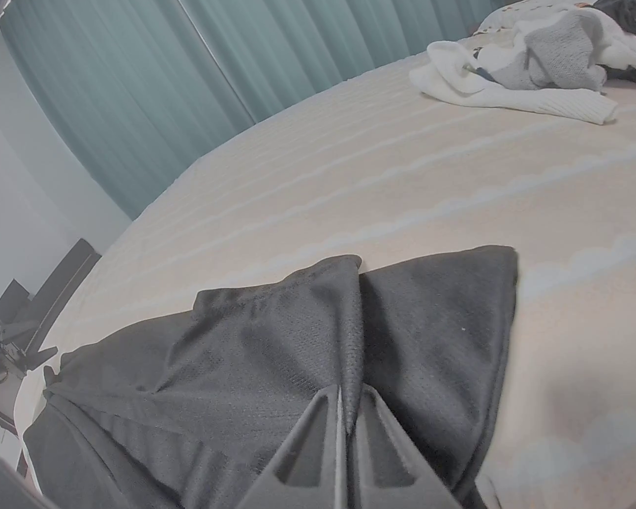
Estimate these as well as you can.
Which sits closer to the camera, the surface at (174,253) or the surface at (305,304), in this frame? surface at (305,304)
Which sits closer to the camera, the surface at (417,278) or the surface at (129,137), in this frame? surface at (417,278)
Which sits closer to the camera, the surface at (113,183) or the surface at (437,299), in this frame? surface at (437,299)
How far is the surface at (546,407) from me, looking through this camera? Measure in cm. 7
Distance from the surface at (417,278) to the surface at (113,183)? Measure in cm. 260
